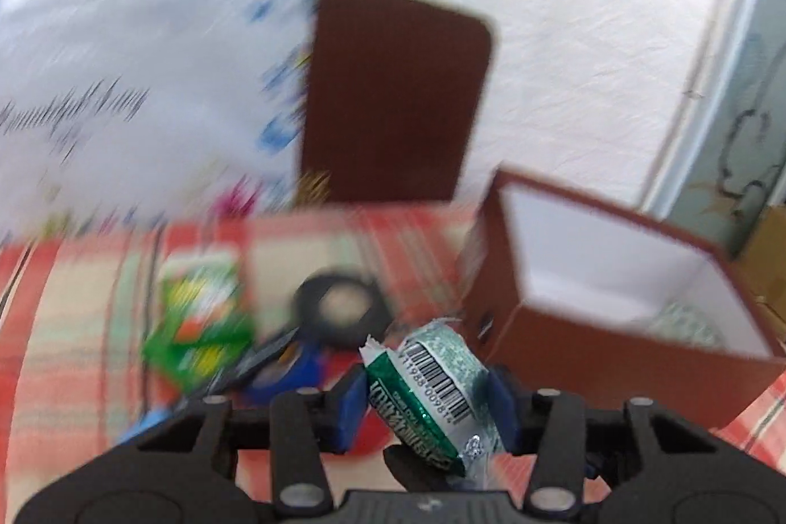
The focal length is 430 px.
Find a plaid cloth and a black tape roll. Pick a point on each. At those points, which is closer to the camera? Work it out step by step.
Plaid cloth: at (68, 310), depth ≈ 23.7 cm
Black tape roll: at (317, 307), depth ≈ 30.2 cm
Compare the depths: 23.7 < 30.2
Closer: plaid cloth
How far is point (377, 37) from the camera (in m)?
0.352
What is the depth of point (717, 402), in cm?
27.8
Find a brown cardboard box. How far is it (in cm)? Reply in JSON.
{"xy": [567, 274], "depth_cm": 41.2}
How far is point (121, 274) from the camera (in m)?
0.281
